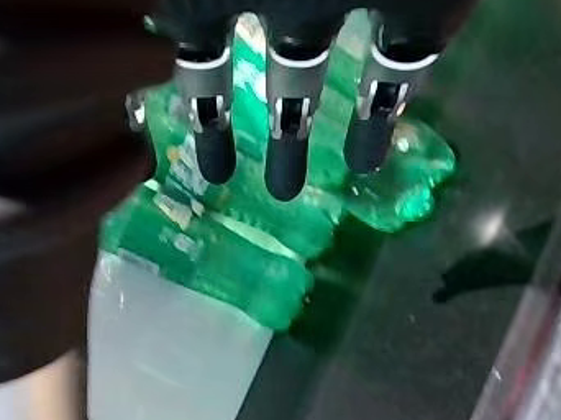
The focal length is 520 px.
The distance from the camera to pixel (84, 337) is 6.7 cm.
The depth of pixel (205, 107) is 16.8 cm.
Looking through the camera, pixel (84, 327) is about 6.6 cm away.
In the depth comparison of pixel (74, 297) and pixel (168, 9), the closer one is pixel (74, 297).
